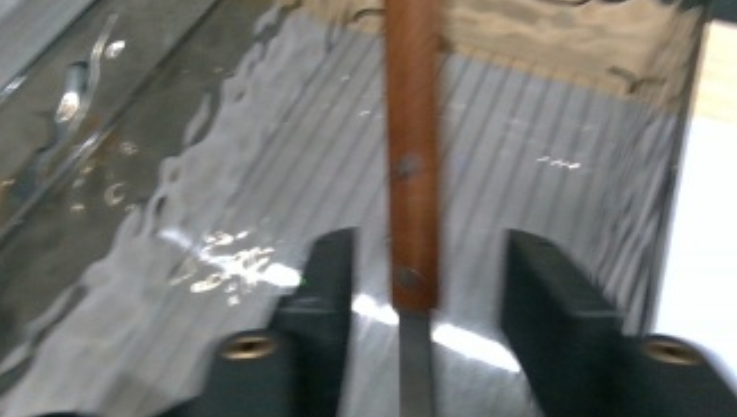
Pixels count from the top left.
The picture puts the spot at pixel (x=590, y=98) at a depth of 235 mm.
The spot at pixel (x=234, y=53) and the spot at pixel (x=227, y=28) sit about 11 mm from each other.
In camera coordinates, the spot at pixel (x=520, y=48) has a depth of 245 mm.
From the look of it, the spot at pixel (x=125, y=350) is 187 mm from the camera.
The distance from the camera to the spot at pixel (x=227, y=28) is 180 mm.
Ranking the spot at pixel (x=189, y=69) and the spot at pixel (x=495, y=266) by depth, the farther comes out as the spot at pixel (x=495, y=266).
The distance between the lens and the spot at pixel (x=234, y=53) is 189 mm.
